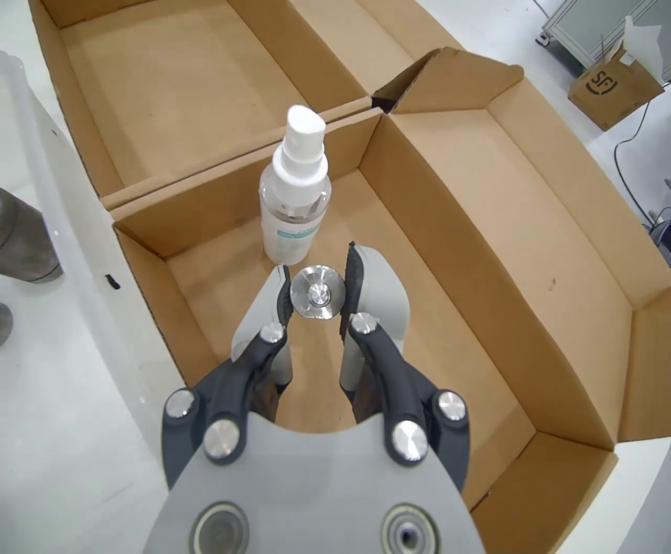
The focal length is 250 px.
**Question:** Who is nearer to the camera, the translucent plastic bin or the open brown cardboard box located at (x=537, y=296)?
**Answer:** the translucent plastic bin

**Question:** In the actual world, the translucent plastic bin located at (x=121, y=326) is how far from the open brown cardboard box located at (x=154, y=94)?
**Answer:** approx. 0.255 m

